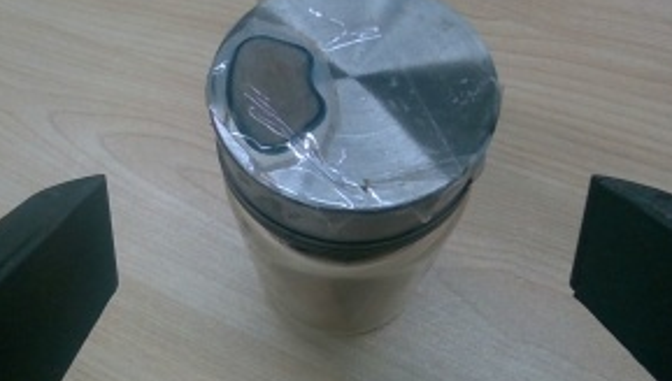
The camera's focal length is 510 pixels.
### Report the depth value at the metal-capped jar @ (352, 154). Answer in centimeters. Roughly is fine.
8 cm

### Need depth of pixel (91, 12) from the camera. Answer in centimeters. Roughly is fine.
23 cm

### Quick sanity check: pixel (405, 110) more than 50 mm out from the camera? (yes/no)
Yes

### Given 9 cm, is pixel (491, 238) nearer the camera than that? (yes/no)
No

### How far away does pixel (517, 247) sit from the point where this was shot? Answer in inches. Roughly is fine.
7 in

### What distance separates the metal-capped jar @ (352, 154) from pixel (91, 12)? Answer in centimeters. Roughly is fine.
21 cm

